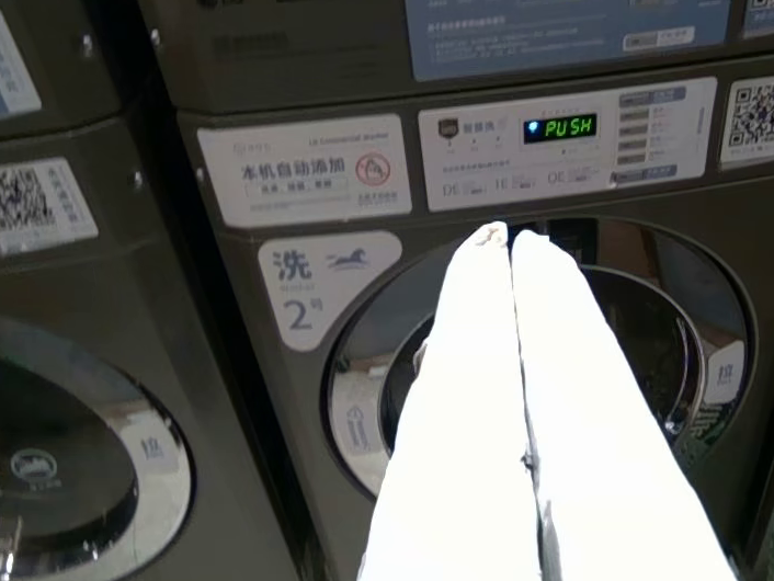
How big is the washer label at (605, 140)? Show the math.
True size ≈ 27.7 cm
Edges: (424, 161), (709, 128)
Size in the image = sqrt((709 - 424)^2 + (161 - 128)^2) = 287 px
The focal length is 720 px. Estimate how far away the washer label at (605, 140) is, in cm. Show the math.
Depth = focal length * true size / size in the image = 720 * 27.7 / 287 = 69.5 cm
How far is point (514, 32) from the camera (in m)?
0.614
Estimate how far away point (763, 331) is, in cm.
88.5
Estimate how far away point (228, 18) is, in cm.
59.4
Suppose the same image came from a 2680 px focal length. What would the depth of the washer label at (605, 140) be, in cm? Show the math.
Depth = focal length * true size / size in the image = 2680 * 27.7 / 287 = 258.7 cm
